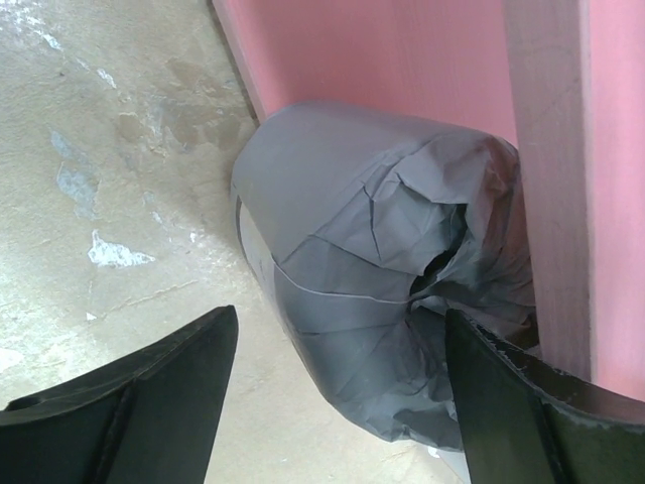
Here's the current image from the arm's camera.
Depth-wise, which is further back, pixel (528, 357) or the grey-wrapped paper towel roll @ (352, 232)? The grey-wrapped paper towel roll @ (352, 232)
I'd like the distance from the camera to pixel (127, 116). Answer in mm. 212mm
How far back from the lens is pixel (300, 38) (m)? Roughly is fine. 0.21m
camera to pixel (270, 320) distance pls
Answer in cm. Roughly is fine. 28cm
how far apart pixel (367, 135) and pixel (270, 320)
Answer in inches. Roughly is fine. 7in
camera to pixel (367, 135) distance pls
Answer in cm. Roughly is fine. 13cm
